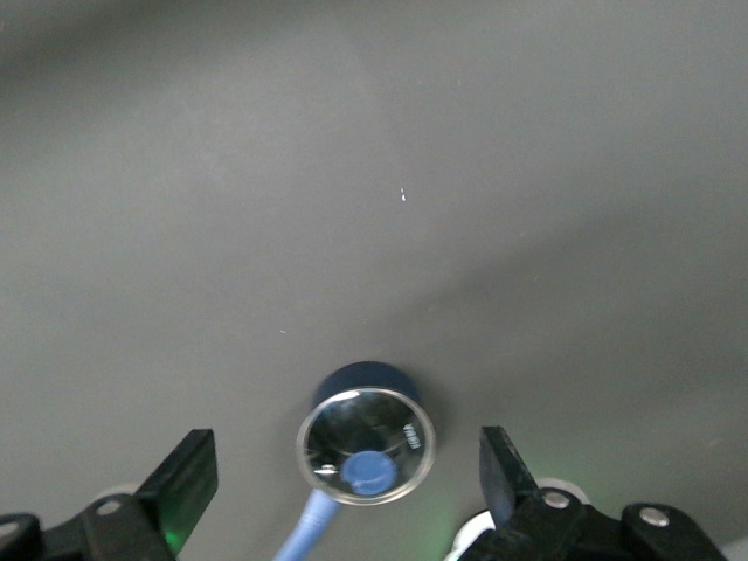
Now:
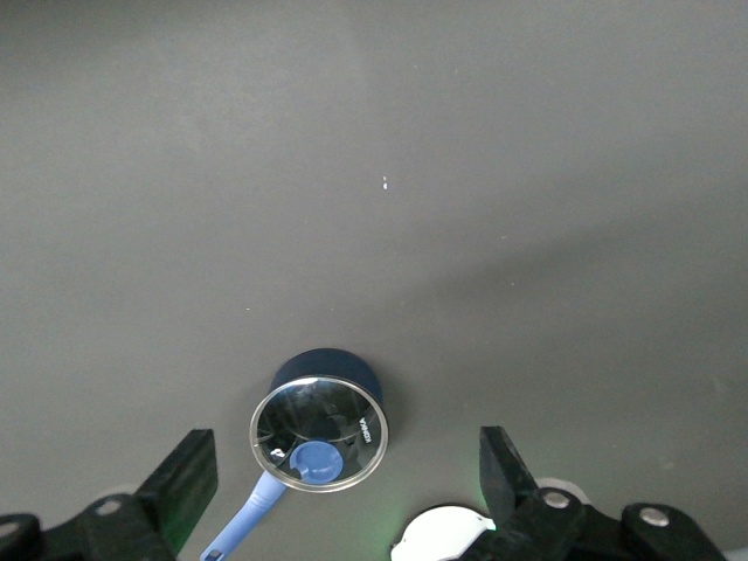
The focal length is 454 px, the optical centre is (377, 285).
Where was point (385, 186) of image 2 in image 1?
[403, 198]
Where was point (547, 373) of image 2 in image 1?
[581, 362]
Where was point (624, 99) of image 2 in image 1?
[623, 89]
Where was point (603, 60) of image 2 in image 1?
[598, 54]
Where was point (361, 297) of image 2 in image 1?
[391, 307]
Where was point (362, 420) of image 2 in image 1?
[408, 426]
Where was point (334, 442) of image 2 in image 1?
[382, 452]
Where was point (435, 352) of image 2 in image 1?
[468, 354]
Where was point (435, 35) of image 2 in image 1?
[436, 51]
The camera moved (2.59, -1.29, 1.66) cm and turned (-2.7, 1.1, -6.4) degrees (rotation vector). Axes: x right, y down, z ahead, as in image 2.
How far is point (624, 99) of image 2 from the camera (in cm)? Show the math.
Same point in image 1: (623, 89)
Lens distortion: small
Corrected for the turn = (623, 89) rotated by (2.7, -1.1, 6.4) degrees = (638, 94)
Disparity in x = 638 − 624 = 14 px
Pixels from centre = 638 − 377 = 261 px
Depth = (focal length × move right − pixels from centre × move ahead) ÷ disparity = (454 × 2.59 − 261 × 1.66) ÷ 14 = (1175.86 − 433.26) ÷ 14 = 742.6 ÷ 14 = 53.0 cm
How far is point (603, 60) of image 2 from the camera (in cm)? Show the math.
Same point in image 1: (598, 54)
Lens distortion: small
Corrected for the turn = (598, 54) rotated by (2.7, -1.1, 6.4) degrees = (618, 55)
Disparity in x = 618 − 603 = 15 px
Pixels from centre = 618 − 377 = 241 px
Depth = (focal length × move right − pixels from centre × move ahead) ÷ disparity = (454 × 2.59 − 241 × 1.66) ÷ 15 = (1175.86 − 400.06) ÷ 15 = 775.8 ÷ 15 = 51.7 cm
